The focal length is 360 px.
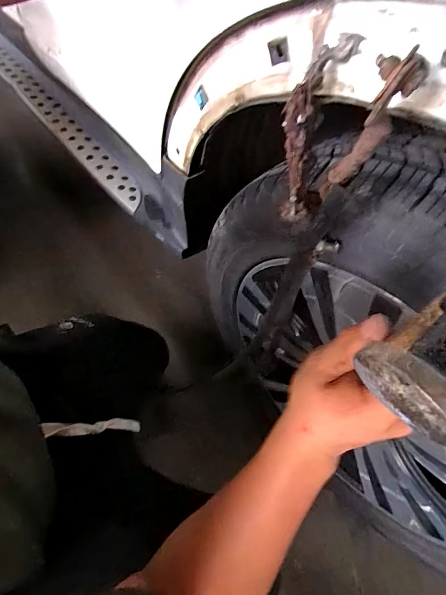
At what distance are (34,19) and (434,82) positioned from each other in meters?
0.916

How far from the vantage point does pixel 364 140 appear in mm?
248

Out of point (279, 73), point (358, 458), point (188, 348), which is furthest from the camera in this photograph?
point (188, 348)

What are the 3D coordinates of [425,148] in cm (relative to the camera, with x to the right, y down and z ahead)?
(19.7, -14.5, 34.9)

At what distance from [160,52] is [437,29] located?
2.345ft

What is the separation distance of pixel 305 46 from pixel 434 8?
10.6 centimetres

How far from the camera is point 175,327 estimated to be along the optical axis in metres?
1.089

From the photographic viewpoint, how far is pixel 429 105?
0.756 feet

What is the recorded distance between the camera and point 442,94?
22.1 centimetres

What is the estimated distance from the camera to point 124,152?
3.082 feet

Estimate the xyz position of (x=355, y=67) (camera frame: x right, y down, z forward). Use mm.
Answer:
(94, -163, 255)

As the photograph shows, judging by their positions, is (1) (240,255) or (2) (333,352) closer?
(2) (333,352)

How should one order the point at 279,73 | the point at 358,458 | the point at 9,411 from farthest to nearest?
the point at 358,458, the point at 9,411, the point at 279,73

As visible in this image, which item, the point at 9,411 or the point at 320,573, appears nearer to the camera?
the point at 9,411

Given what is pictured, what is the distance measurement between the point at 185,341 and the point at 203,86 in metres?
0.764

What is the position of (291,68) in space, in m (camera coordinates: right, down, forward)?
(0.058, -0.194, 0.305)

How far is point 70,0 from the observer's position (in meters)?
0.680

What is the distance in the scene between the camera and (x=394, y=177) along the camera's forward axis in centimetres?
32.7

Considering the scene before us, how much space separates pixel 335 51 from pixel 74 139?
3.077ft

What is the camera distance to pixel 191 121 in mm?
501

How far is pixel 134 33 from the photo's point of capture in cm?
72.8

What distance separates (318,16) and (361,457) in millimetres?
641
